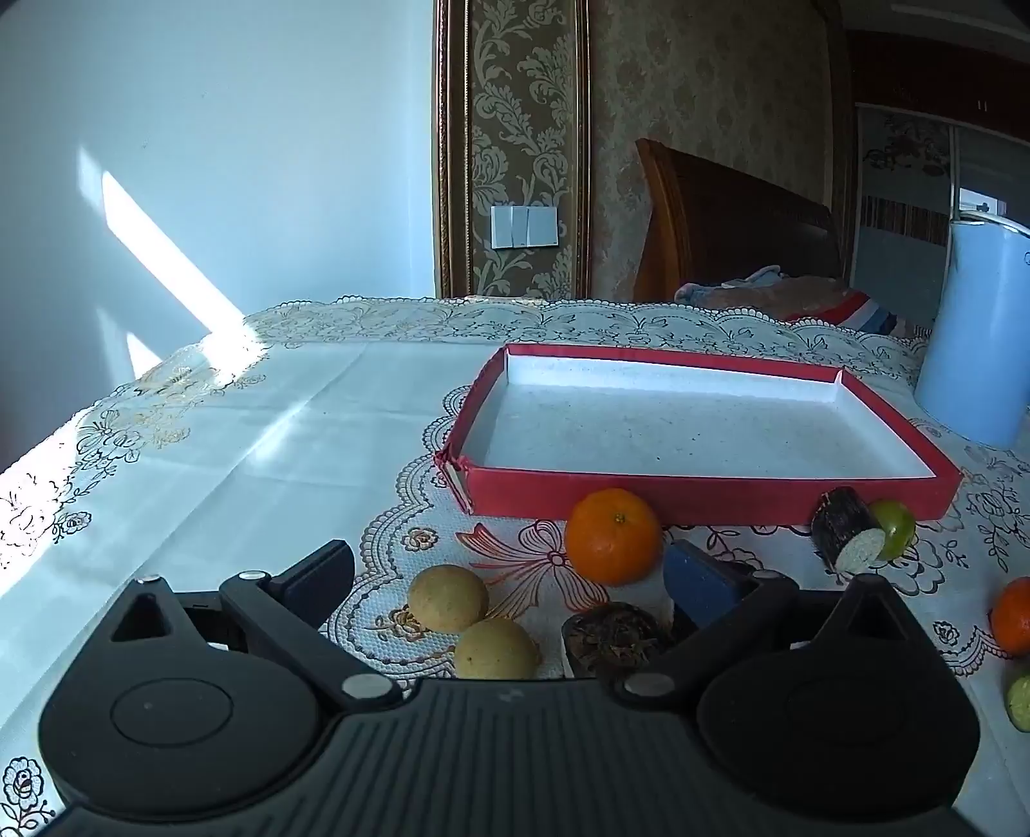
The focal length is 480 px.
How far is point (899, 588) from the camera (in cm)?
18.1
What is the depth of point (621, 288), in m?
1.285
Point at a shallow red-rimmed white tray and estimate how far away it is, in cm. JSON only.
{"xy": [713, 437], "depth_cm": 32.2}
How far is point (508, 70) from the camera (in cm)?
79.4
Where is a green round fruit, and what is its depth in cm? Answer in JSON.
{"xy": [892, 516], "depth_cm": 19.3}
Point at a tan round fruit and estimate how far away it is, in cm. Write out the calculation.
Pixel: (449, 597)
Opposite edges: (408, 598), (488, 598)
Span in the image = 488 − 408 = 80 px
Physical span ≈ 3.1 cm
Distance = focal length × physical span / span in the image = 480 × 3.1 / 80 = 18.6 cm
